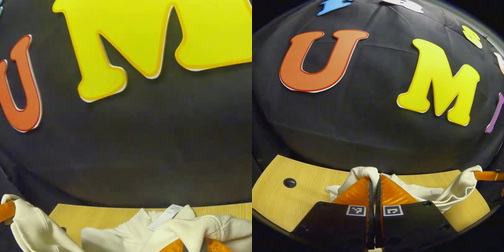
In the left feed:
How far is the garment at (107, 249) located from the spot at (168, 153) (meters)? roughly 0.316 meters
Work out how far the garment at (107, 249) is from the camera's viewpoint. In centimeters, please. 40.4 centimeters from the camera.
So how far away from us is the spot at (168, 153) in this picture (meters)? 0.377 meters.
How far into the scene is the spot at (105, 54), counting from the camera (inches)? I'd estimate 13.1 inches.
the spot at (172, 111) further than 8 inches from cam Yes.
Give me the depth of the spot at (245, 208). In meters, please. Depth: 0.349 meters.
